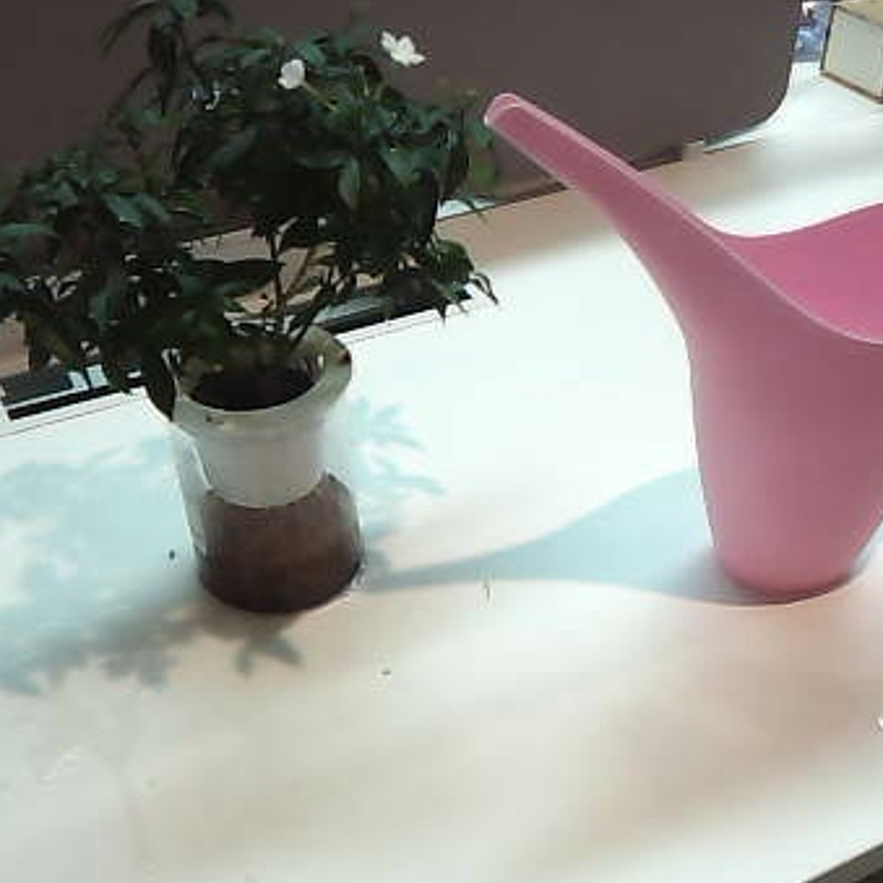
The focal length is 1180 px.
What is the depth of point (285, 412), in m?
0.62
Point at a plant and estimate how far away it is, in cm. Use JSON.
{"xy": [266, 136], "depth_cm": 49.5}
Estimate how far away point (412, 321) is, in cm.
95.4
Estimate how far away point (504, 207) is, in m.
1.11
